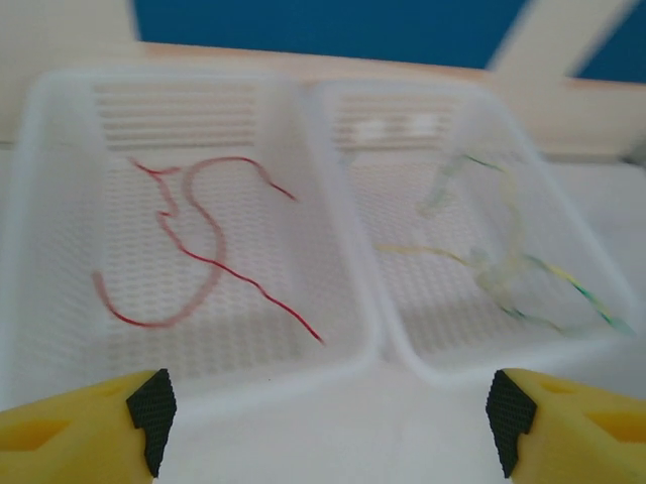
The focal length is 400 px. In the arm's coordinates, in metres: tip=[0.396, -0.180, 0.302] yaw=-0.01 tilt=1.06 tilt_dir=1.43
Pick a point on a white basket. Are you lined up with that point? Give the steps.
White basket: pixel (82, 209)
Where the gripper would land if lowered vertically: (253, 475)
Error right in the picture ≈ -0.184 m
Error up in the picture ≈ 0.214 m
Picture right, in the arm's axes = (cos(yaw), sin(yaw)) = (cos(-0.01), sin(-0.01)) = (1.000, -0.010)
Picture up, in the arm's axes = (-sin(yaw), cos(yaw)) = (0.010, 1.000)
Move = error right × picture right + error up × picture up = -0.184 × (1.000, -0.010) + 0.214 × (0.010, 1.000) = (-0.182, 0.216) m
New position = tip + move = (0.396, -0.180) + (-0.182, 0.216) = (0.214, 0.036) m
Distance to move = √((-0.182)² + 0.216²) = 0.282 m
Lined up (within 0.02 m)? 0.282 ≥ 0.02, so no
